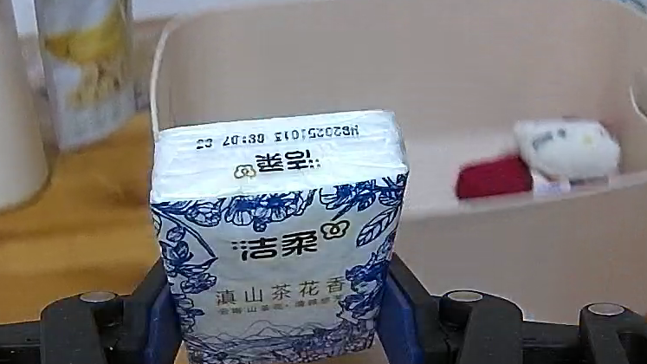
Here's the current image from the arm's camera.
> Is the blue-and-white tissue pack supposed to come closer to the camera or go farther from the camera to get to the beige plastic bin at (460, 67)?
Farther.
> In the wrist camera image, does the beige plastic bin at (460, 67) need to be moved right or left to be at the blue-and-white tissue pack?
Left.
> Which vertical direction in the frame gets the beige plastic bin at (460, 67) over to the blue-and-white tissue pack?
Down.
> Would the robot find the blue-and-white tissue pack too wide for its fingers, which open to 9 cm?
No.
